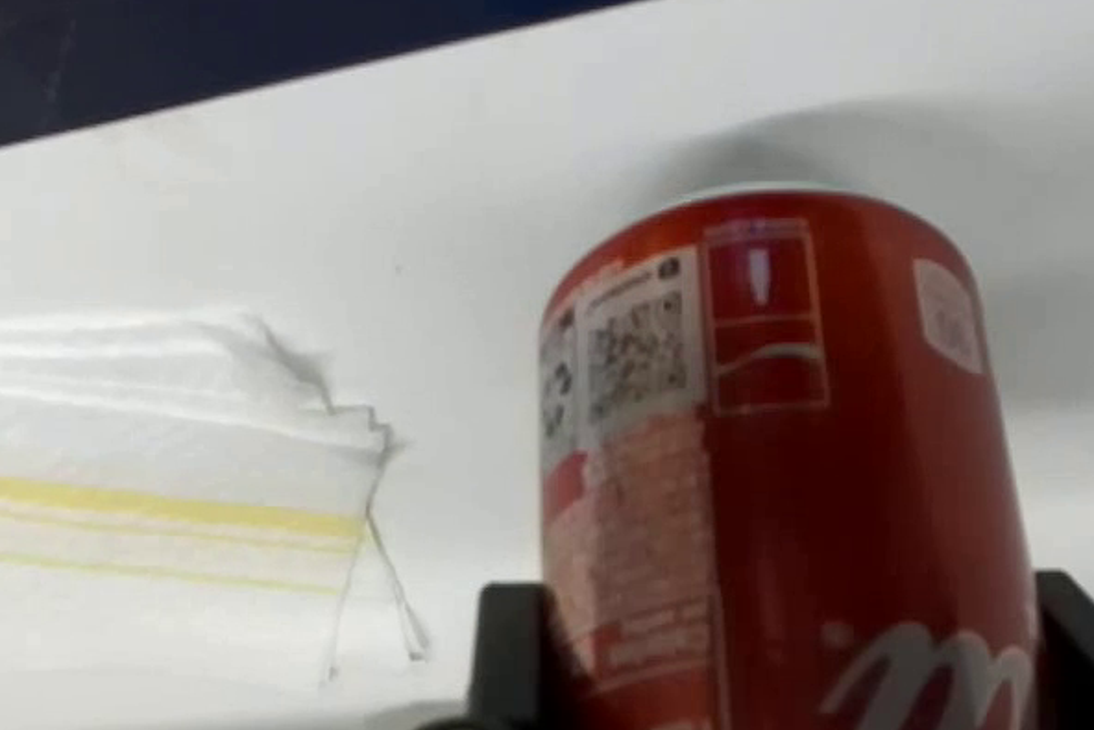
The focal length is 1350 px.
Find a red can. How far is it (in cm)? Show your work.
Position in the image: (788, 564)
Endpoints: (556, 626), (1025, 542)
Apparent size = sqrt((1025 - 556)^2 + (626 - 542)^2) = 476 px
Real size ≈ 5.0 cm
Depth = focal length * real size / apparent size = 1350 * 5.0 / 476 = 14.2 cm
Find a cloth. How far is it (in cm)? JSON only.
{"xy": [8, 496], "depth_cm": 25.9}
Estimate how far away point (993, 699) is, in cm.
13.0
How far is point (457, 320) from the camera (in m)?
0.209
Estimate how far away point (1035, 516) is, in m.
0.265
